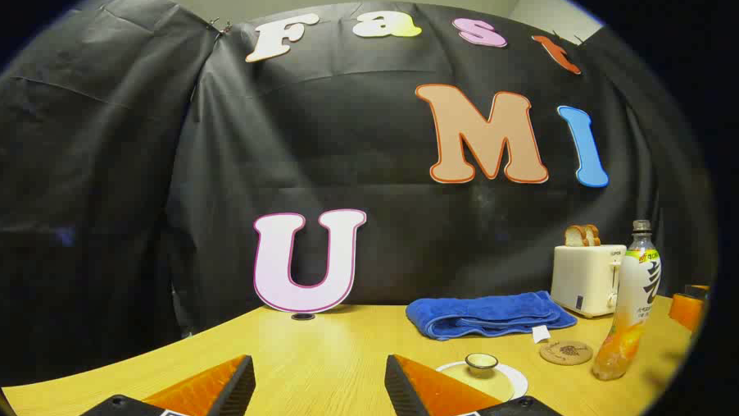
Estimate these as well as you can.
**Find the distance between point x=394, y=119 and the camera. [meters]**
~0.762 m

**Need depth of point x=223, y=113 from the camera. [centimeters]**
~84.0 cm

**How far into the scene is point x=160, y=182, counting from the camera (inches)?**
~28.4 in

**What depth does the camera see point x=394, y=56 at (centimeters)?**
~79.1 cm

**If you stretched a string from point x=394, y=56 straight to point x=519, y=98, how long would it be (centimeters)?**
~45.6 cm

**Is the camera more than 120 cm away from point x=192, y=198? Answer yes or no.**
no

